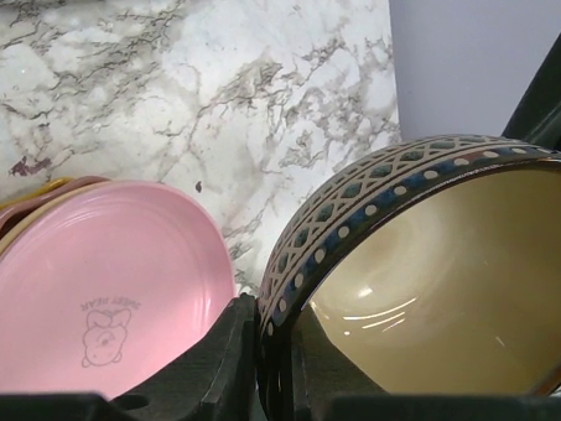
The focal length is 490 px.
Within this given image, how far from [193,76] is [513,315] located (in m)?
0.325

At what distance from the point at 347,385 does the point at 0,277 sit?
20.3 cm

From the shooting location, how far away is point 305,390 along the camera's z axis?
0.076m

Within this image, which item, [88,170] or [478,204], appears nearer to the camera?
[478,204]

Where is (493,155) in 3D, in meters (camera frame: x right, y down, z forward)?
(0.046, -0.012, 0.105)

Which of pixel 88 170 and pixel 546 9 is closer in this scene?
pixel 88 170

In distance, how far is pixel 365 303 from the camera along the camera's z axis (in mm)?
169

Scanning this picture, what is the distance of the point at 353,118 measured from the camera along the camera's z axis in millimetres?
654

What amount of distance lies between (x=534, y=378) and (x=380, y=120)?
0.605m

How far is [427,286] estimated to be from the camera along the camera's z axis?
0.562 ft

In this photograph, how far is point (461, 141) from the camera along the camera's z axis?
11.5cm

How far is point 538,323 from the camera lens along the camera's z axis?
0.517ft

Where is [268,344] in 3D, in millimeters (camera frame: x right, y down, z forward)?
(-3, 31, 110)

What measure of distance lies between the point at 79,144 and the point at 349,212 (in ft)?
0.889

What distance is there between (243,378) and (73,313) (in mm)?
214

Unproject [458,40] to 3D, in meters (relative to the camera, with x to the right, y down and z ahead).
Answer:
(0.261, -0.248, 0.719)

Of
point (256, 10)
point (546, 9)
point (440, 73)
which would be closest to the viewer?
point (256, 10)

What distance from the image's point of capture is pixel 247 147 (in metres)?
0.474

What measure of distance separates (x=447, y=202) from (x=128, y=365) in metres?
0.248

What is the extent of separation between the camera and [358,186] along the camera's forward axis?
4.51 inches

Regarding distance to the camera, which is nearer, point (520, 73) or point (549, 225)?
point (549, 225)

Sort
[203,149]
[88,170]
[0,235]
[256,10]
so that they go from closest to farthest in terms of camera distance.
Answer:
[0,235], [88,170], [203,149], [256,10]

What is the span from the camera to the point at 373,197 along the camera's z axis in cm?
10.6
